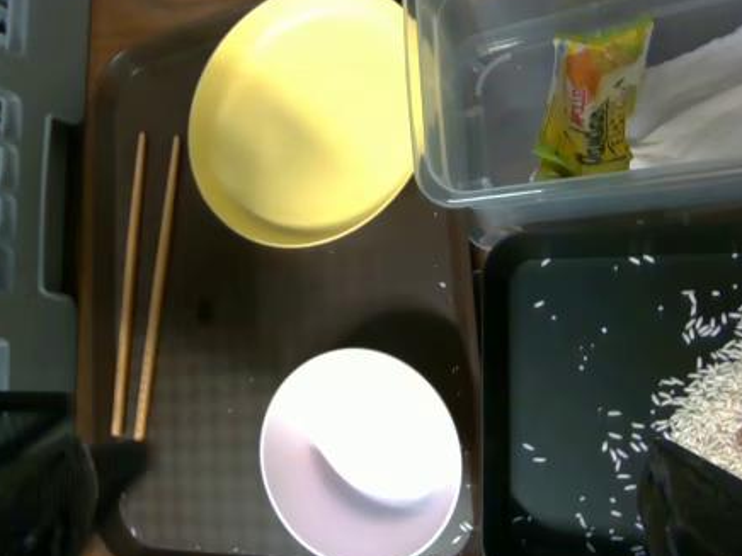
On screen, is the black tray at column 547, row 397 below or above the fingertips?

Above.

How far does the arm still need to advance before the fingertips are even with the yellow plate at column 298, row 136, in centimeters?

Approximately 32.7 cm.

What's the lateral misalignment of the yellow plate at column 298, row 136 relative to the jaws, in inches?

1.8 in to the left.

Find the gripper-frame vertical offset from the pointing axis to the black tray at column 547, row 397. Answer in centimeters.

11.9 cm down.

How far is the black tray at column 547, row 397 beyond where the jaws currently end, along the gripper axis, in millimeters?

Approximately 190 mm.

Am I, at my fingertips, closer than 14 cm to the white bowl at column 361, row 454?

No.

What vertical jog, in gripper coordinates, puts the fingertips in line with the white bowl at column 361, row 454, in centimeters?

17.2 cm down.

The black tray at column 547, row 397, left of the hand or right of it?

Right.

